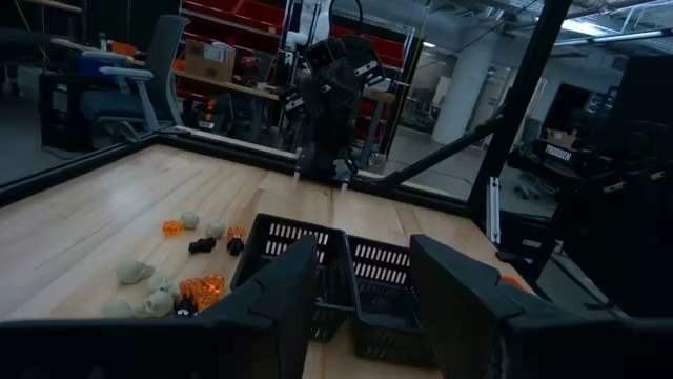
Along the viewing direction, how far away is the spot at pixel (x=575, y=18)? Use inches. Just the number.
163.4
Distance of the spot at pixel (x=303, y=116) from camera < 10 in? Write 1 for yes and 0 for no.
0
How much distance separates the camera from the spot at pixel (x=502, y=23)? Use inches. Just the number.
165.7
Is it more than 20 in from the camera to the spot at pixel (x=131, y=263)? Write 1 for yes and 0 for no.
0
Of the spot at pixel (x=334, y=192) and the spot at pixel (x=434, y=126), which one is farther from the camera?
spot at pixel (x=434, y=126)
Camera-to-spot at pixel (x=216, y=193) range? Use inches. Just the number.
22.7
In three-dimensional space, how far apart are the spot at pixel (x=502, y=23) and the spot at pixel (x=334, y=192)? Use inches. Just the number.
179.1
